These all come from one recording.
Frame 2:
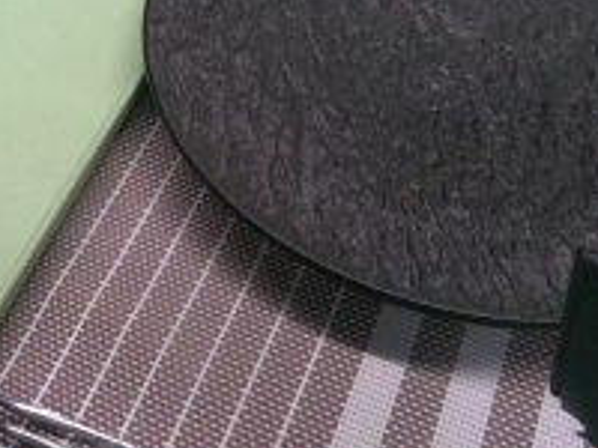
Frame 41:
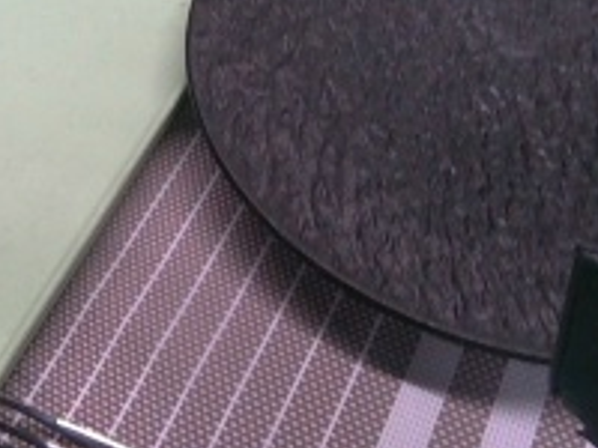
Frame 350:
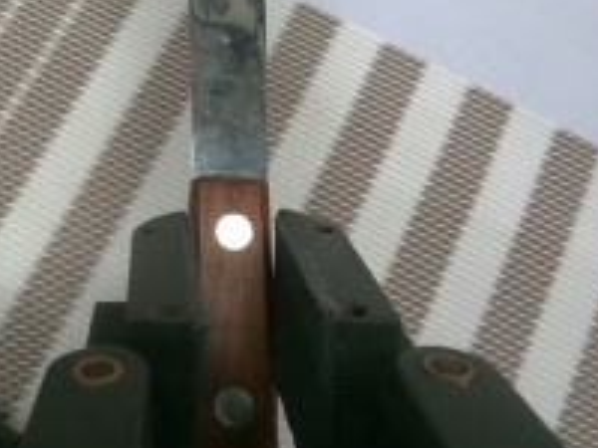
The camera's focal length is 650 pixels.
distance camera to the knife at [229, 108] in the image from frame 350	3.9 inches
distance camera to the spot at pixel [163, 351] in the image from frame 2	7.1 inches
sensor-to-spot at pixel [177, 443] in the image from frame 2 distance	6.6 inches
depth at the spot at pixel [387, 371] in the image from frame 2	7.2 inches
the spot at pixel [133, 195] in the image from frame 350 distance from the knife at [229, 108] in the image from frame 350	1.9 inches
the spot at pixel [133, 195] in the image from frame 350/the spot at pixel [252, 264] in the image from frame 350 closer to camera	the spot at pixel [252, 264] in the image from frame 350
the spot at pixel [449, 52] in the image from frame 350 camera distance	6.5 inches
